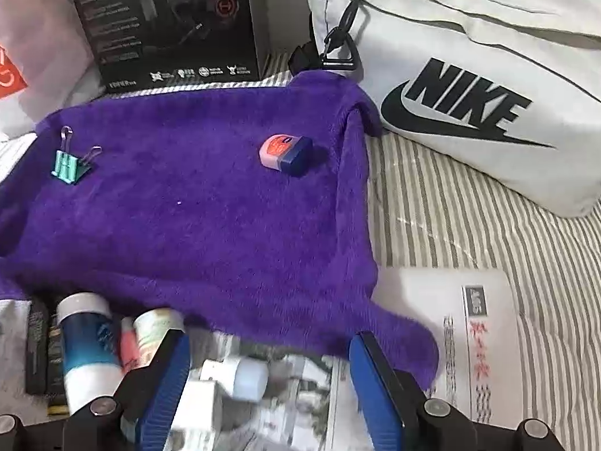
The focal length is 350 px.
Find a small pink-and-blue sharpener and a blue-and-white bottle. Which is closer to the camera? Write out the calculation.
Small pink-and-blue sharpener: pixel (286, 153), depth ≈ 25.8 cm
Blue-and-white bottle: pixel (88, 346), depth ≈ 17.3 cm
Depths: 17.3 < 25.8
Closer to the camera: blue-and-white bottle
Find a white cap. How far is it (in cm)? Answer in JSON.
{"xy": [246, 378], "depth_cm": 16.9}
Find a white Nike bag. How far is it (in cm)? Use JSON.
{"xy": [493, 76], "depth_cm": 18.9}
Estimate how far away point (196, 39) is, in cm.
33.9
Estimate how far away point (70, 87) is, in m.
0.370
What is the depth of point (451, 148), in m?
0.255
